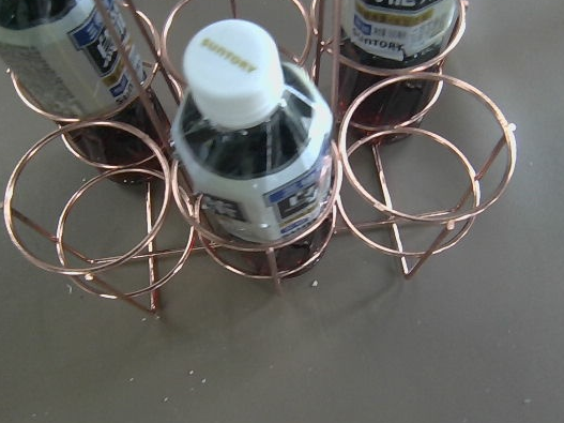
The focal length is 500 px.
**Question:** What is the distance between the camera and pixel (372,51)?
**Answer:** 294mm

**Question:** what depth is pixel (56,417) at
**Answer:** 322mm

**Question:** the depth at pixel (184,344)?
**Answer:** 337mm

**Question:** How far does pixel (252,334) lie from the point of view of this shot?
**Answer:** 338mm

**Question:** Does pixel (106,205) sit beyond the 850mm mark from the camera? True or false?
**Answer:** False

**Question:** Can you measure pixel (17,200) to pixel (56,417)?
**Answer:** 166mm

